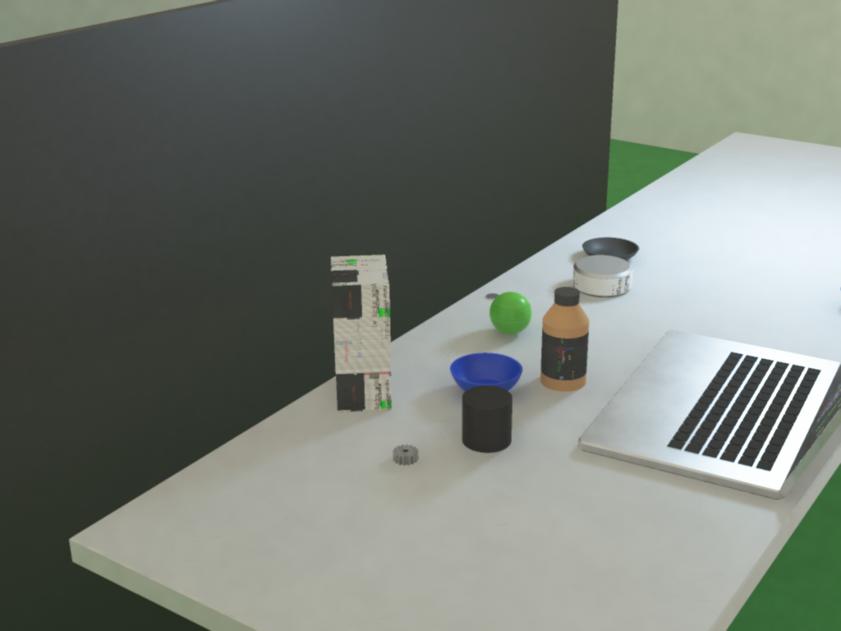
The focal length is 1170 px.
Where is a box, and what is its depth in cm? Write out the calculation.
Pixel: (361, 333)
Endpoints: (359, 255), (365, 410)
Size in pixels = √((365 - 359)² + (410 - 255)²) = 155 px
Real size ≈ 18.1 cm
Depth = focal length · real size / size in pixels = 1170 · 18.1 / 155 = 136.6 cm
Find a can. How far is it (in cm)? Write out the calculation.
Pixel: (602, 276)
Endpoints: (572, 276), (631, 276)
Size in pixels = 631 - 572 = 59 px
Real size ≈ 8.3 cm
Depth = focal length · real size / size in pixels = 1170 · 8.3 / 59 = 164.6 cm
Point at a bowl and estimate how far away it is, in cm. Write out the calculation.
Pixel: (485, 370)
Endpoints: (451, 371), (521, 371)
Size in pixels = 521 - 451 = 70 px
Real size ≈ 8.5 cm
Depth = focal length · real size / size in pixels = 1170 · 8.5 / 70 = 142.1 cm
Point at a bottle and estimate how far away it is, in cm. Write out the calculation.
Pixel: (564, 343)
Endpoints: (563, 391), (567, 287)
Size in pixels = √((567 - 563)² + (391 - 287)²) = 104 px
Real size ≈ 12.7 cm
Depth = focal length · real size / size in pixels = 1170 · 12.7 / 104 = 142.9 cm
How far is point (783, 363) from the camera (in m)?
1.44
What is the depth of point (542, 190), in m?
2.44
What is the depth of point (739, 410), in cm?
133.5
